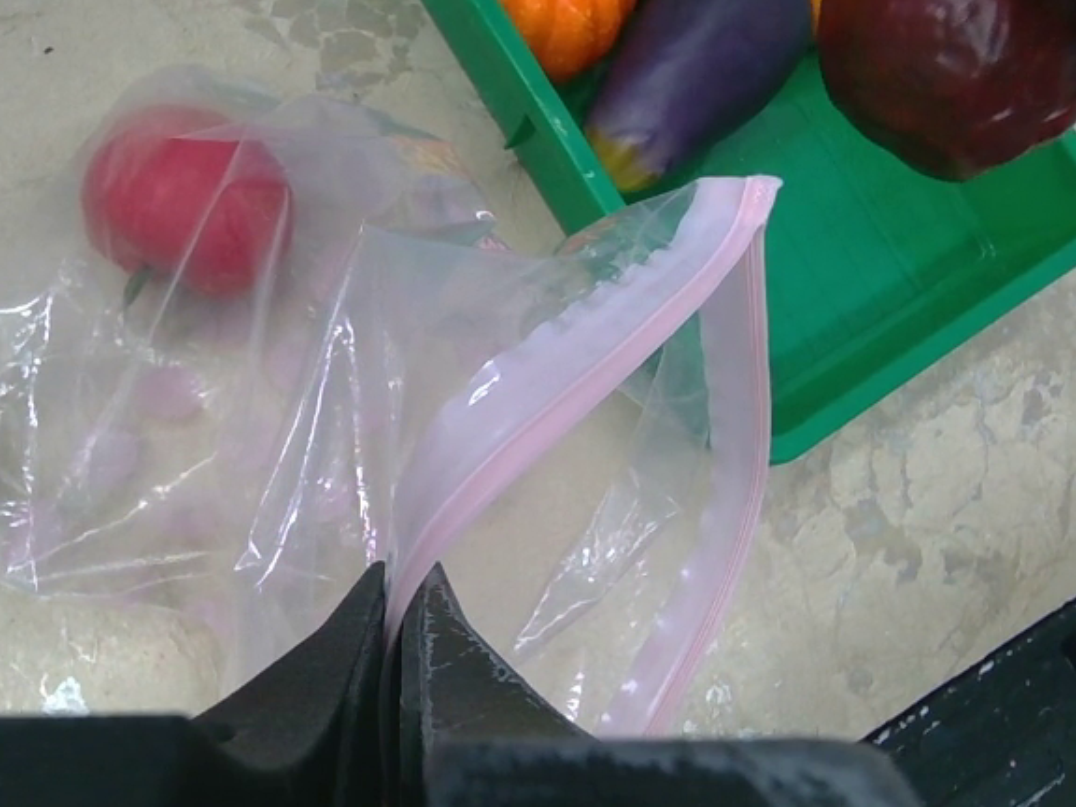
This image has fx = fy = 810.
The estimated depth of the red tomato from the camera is 11.3 inches.
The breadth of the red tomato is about 3.0 inches.
